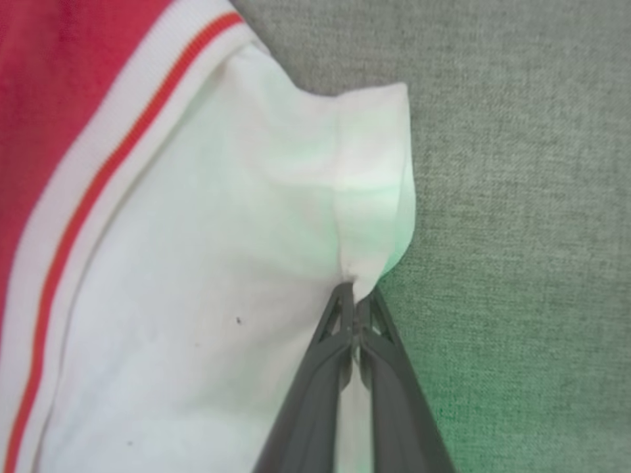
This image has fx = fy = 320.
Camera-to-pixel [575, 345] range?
It's roughly 8 centimeters from the lens.
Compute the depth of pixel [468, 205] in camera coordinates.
9 centimeters, roughly.
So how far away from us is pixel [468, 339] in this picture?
About 9 centimeters.
